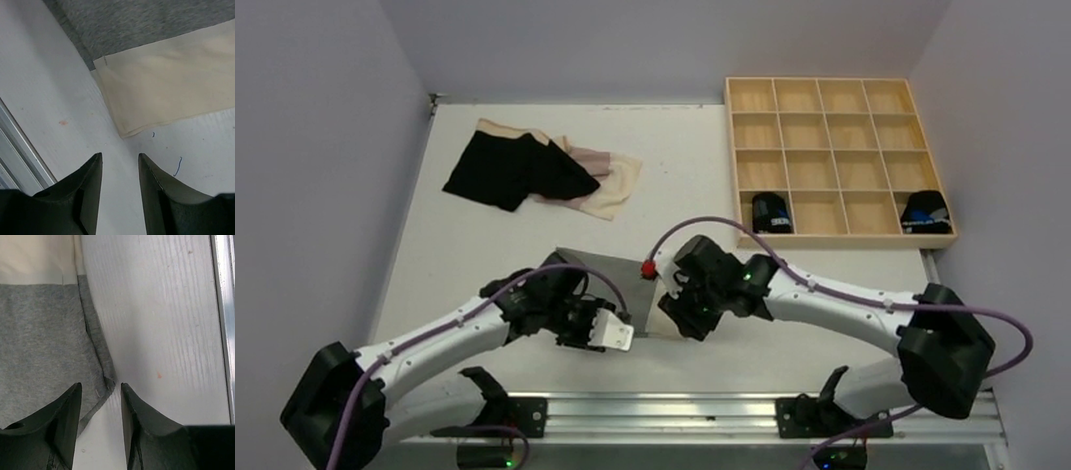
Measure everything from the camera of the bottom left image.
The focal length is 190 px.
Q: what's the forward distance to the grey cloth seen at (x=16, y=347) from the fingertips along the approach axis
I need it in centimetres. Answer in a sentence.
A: Only counting the approach direction, the grey cloth seen at (x=16, y=347) is forward of the fingertip plane by 5.1 centimetres.
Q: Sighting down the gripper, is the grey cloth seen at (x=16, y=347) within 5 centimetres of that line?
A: No.
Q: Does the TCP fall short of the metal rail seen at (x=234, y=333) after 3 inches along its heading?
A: No.
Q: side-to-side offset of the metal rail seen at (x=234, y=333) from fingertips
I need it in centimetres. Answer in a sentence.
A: To be in line with the metal rail seen at (x=234, y=333), the fingertips should slide 10.8 centimetres to the right.
